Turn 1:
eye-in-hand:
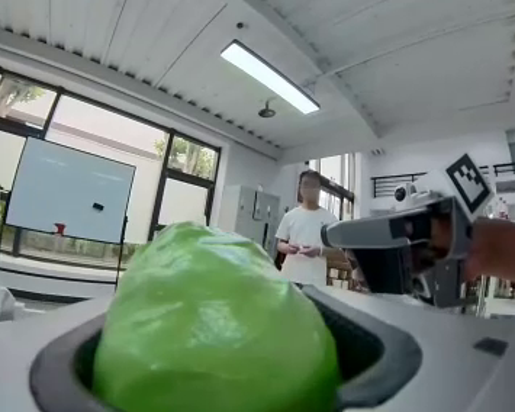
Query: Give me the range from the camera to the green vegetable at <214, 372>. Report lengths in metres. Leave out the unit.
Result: 0.06
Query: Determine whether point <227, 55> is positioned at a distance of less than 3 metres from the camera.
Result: yep
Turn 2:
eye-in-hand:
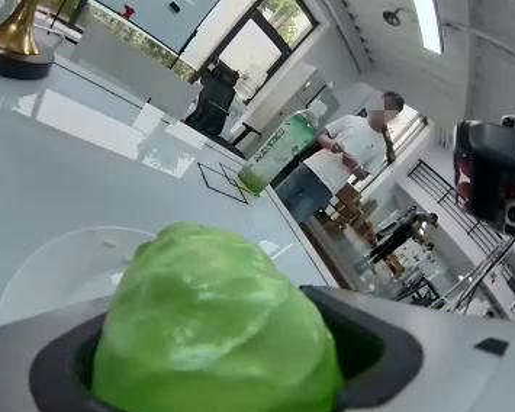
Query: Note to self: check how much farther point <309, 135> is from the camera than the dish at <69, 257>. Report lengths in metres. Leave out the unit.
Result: 0.29
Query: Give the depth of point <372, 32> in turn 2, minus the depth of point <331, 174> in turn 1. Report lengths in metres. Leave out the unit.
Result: -4.35
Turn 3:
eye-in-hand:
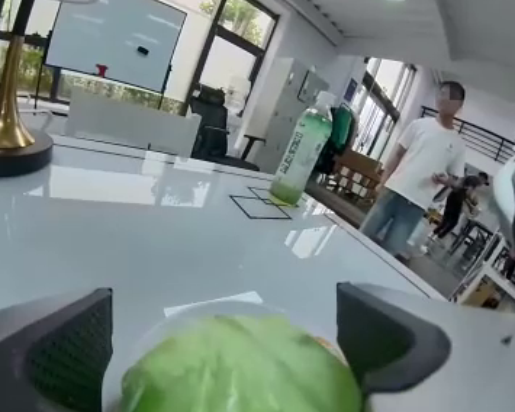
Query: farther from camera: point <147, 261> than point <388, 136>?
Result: nope
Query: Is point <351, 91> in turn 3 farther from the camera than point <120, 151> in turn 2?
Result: yep
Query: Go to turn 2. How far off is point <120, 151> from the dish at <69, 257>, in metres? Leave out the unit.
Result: 0.15
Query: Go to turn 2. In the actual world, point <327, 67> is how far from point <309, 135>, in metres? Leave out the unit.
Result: 3.67
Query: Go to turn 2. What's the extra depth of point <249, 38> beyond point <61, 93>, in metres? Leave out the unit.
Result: 2.43
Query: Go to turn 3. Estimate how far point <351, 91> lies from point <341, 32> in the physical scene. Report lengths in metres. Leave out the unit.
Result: 1.36
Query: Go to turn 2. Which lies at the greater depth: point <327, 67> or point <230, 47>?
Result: point <327, 67>
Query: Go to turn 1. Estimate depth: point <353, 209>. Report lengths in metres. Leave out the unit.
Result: 8.02
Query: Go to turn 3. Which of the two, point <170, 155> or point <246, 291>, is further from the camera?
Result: point <170, 155>
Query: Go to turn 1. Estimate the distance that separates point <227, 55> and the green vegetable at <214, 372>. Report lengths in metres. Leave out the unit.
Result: 1.98
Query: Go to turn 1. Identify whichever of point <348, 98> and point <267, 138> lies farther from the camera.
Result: point <267, 138>
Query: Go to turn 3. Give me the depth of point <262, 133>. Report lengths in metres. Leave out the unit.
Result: 2.99
